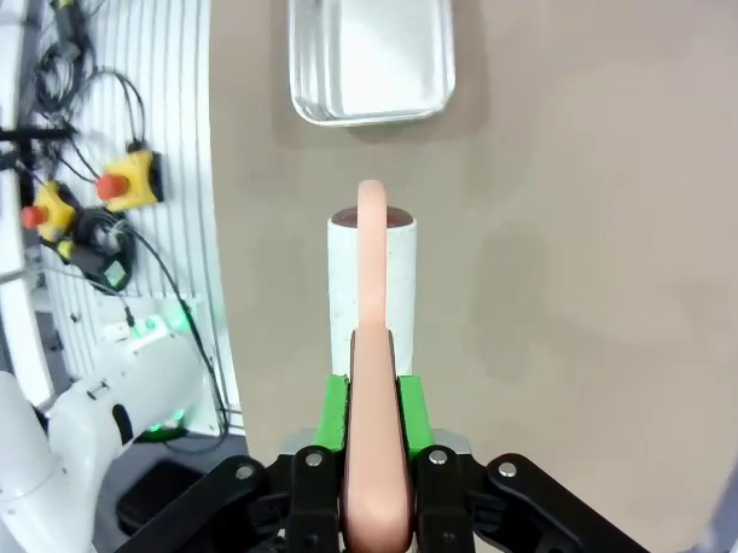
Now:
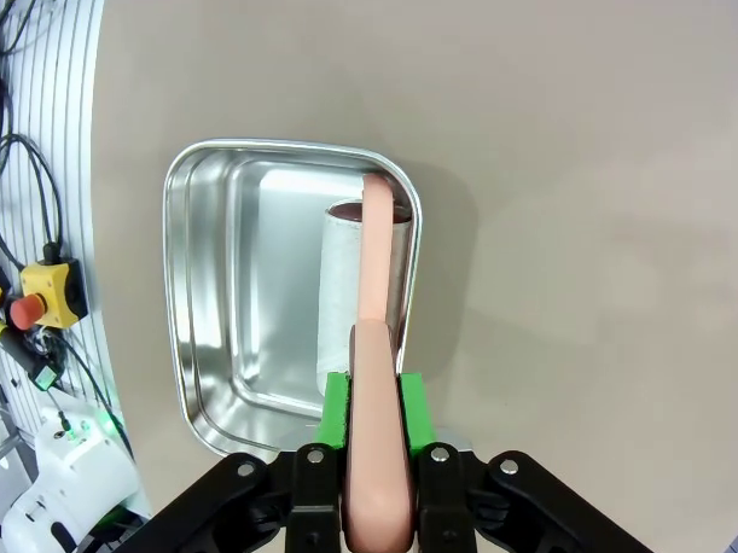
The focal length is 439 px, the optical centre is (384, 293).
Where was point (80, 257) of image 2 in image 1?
[162, 152]
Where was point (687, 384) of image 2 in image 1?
[662, 68]
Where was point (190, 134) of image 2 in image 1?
out of view
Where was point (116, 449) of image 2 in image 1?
[183, 343]
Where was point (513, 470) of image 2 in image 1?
on the gripper
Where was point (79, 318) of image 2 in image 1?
[156, 201]
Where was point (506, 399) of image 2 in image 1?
[533, 84]
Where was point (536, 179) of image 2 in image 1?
out of view
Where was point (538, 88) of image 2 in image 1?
out of view
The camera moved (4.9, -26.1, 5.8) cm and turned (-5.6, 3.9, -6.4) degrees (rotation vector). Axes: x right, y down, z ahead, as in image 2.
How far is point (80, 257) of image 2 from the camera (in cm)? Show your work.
Match in image 1: (162, 152)
Lens distortion: too large to triangulate
Depth ≈ 47.0 cm
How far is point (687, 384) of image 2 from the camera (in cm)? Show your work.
Match in image 1: (662, 68)
Lens distortion: too large to triangulate
Depth ≈ 23.6 cm
